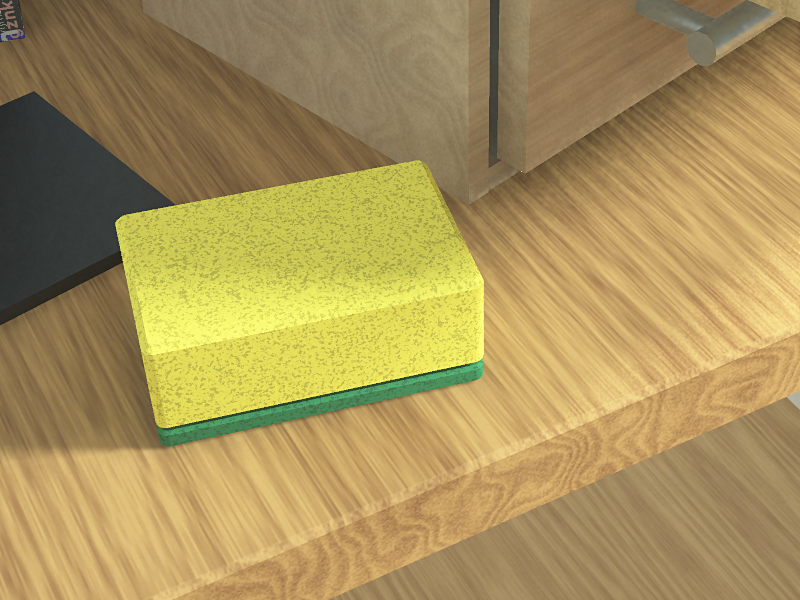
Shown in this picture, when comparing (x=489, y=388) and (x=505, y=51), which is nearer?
(x=489, y=388)

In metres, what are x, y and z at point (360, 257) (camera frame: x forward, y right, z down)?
(0.387, -0.010, -0.011)

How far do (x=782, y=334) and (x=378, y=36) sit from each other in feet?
0.500

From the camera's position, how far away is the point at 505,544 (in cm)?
139.1

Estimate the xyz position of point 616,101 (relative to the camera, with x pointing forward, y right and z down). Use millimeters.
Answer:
(473, 70, -64)

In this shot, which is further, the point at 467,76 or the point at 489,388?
the point at 467,76

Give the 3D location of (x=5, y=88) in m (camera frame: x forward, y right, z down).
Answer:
(0.521, -0.141, -0.075)

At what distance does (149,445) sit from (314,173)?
12.6 cm

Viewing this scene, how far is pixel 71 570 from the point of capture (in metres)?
0.358

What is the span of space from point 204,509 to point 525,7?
0.168 metres

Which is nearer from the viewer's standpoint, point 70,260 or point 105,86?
point 70,260

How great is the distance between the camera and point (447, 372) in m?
0.397

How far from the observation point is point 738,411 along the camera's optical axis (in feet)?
1.395

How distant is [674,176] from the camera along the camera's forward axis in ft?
1.541

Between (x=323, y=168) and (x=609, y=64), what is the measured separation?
0.098m

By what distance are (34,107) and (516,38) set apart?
0.177m

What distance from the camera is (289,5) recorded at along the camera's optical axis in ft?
1.582

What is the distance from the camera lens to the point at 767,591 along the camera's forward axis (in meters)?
1.340

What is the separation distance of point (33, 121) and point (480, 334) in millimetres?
193

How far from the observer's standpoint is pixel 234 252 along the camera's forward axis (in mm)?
391

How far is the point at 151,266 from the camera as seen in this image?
15.25 inches

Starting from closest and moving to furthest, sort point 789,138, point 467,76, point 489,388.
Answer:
1. point 489,388
2. point 467,76
3. point 789,138

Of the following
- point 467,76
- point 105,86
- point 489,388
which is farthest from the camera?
point 105,86
